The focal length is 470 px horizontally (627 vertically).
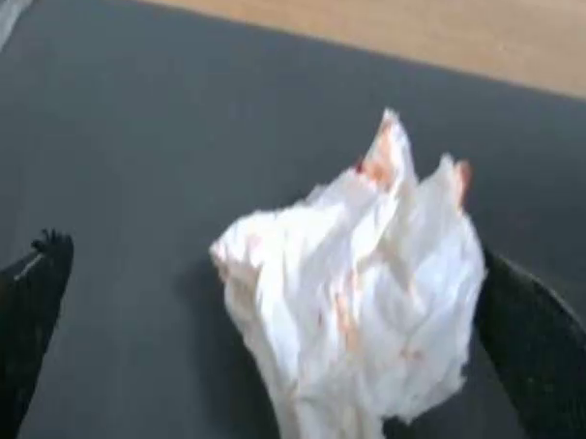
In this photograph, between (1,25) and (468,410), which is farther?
(1,25)

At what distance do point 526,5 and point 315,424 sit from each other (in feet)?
0.921

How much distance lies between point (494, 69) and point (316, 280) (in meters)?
0.192

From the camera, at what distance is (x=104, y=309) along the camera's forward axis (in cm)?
12.4

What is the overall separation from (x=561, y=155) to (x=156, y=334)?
0.630 feet

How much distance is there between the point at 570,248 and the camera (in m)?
0.193

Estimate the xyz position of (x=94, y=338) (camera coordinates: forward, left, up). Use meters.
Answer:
(0.119, 0.053, -0.024)

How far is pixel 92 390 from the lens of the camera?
112 millimetres

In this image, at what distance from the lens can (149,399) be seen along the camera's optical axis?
11.5cm

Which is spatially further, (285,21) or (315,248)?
(285,21)

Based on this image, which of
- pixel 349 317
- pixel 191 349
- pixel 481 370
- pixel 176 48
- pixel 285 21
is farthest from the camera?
pixel 285 21

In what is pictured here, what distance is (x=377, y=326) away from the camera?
10.3 centimetres

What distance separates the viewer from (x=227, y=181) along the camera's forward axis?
0.162m

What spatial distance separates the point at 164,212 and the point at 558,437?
11.1 cm

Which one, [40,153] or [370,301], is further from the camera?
[40,153]

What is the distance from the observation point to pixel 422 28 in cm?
25.9

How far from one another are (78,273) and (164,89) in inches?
2.84

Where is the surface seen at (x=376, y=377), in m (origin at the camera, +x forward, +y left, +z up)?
(0.102, -0.018, -0.025)

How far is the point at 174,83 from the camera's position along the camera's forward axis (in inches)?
7.15

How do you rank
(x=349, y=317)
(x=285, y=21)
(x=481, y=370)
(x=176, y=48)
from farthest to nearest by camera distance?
(x=285, y=21), (x=176, y=48), (x=481, y=370), (x=349, y=317)

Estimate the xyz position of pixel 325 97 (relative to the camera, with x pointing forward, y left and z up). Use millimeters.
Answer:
(204, -13, 39)

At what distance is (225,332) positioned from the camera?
0.432 ft

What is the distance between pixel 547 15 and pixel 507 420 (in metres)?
0.233
